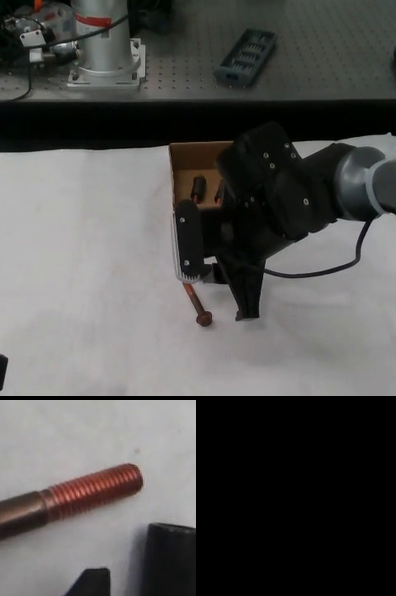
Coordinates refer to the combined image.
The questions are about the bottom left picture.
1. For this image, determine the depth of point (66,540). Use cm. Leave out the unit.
14.2
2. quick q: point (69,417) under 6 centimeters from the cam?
No
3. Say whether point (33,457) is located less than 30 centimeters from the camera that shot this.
Yes
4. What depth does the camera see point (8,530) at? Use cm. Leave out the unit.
12.8
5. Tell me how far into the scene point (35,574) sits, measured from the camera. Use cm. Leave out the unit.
14.0
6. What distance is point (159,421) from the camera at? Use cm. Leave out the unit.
14.9
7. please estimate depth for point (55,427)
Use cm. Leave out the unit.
13.9
